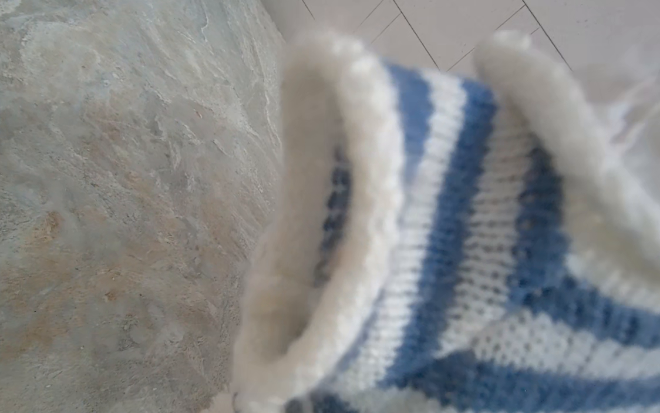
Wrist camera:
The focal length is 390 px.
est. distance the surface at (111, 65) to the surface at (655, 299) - 42.5 cm
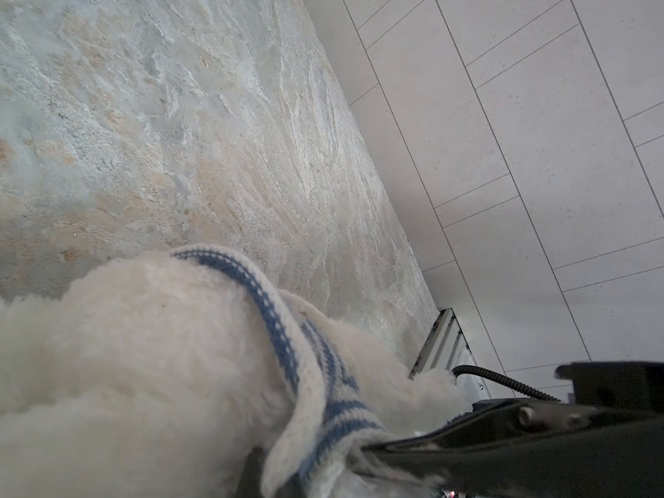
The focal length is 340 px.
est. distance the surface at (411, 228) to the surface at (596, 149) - 27.2 cm
